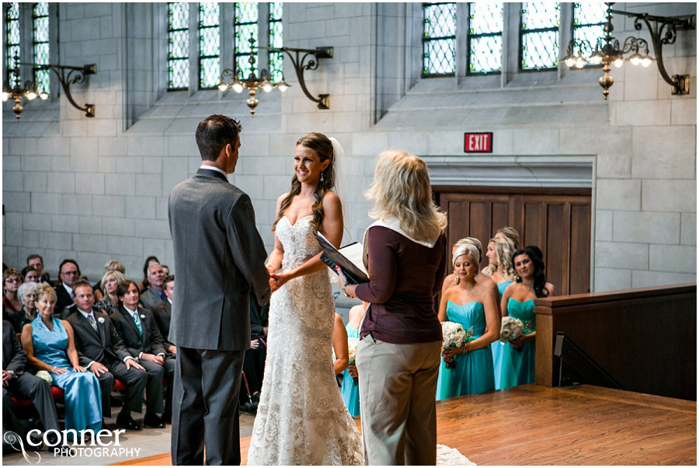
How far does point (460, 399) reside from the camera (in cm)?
568

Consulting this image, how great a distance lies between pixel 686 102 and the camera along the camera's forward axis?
24.8 ft

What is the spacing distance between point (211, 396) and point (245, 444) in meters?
1.50

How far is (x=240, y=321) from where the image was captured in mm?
3182

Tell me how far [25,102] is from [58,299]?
5852 mm

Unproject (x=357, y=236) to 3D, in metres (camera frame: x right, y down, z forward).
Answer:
(0.09, 0.03, 10.05)

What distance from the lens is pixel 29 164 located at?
1359 cm

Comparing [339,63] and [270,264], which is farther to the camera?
[339,63]

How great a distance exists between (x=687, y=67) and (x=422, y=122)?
2884mm

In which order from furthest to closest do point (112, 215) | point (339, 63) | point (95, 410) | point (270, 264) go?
1. point (112, 215)
2. point (339, 63)
3. point (95, 410)
4. point (270, 264)

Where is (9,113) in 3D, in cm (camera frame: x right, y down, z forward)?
(-536, -189, 1417)

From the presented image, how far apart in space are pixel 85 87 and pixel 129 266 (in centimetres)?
268

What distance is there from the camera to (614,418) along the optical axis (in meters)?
5.28

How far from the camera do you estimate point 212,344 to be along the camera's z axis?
314 cm

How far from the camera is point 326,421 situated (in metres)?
3.91

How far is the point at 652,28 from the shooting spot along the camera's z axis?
305 inches

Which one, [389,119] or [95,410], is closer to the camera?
[95,410]

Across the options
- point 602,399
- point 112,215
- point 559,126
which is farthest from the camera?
point 112,215

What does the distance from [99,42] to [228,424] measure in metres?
10.4

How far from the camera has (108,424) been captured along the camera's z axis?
298 inches

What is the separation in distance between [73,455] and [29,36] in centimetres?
872

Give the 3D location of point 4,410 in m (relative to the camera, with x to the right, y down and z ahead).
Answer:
(-2.53, 1.29, 6.57)

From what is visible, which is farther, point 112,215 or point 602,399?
point 112,215
